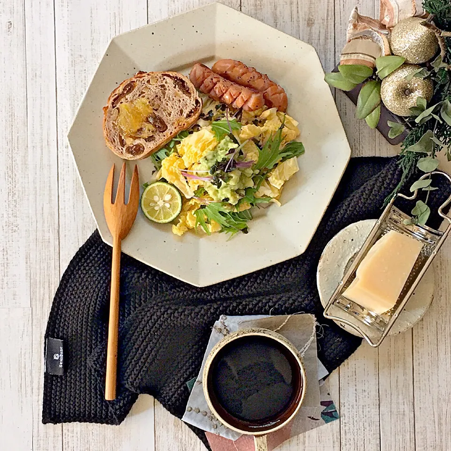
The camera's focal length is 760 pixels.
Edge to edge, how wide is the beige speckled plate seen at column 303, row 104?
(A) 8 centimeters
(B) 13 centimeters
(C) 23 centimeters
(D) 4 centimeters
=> (C) 23 centimeters
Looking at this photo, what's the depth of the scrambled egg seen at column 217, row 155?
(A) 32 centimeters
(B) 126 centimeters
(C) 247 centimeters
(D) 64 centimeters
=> (D) 64 centimeters
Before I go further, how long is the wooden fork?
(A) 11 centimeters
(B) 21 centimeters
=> (B) 21 centimeters
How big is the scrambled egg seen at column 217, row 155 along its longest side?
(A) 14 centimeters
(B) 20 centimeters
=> (A) 14 centimeters
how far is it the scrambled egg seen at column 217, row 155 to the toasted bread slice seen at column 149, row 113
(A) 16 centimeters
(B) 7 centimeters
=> (B) 7 centimeters
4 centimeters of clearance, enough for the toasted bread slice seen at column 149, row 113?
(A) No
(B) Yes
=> (A) No
